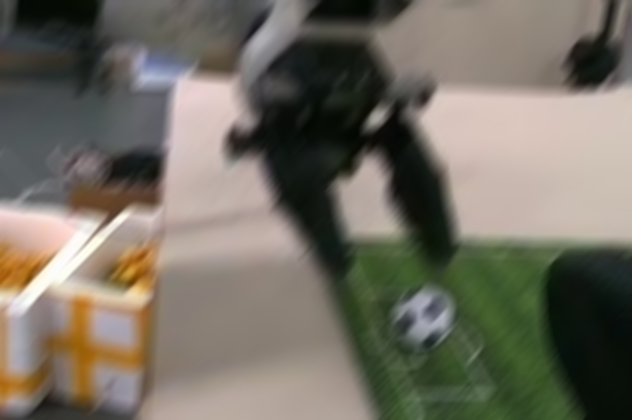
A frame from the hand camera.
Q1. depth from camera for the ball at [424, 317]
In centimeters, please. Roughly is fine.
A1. 31 cm.

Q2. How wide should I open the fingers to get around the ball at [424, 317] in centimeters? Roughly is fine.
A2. 2 cm.

